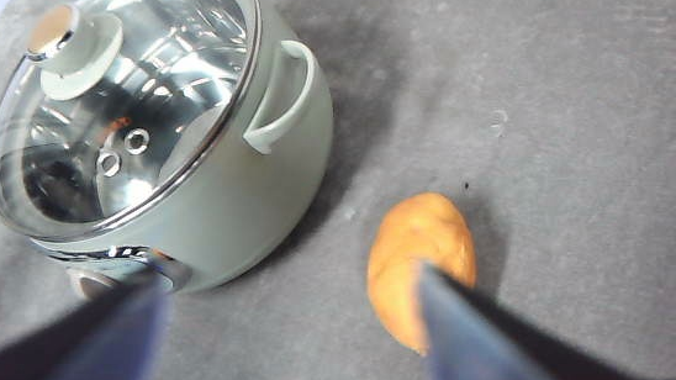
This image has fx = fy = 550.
[request] Scanning the image from left to right, would you reach the lid after or before the gripper?
[reply] before
[request] Viewing the camera frame through a mirror by mistake, on which side of the gripper would the lid seem to be, right or left?
[reply] right
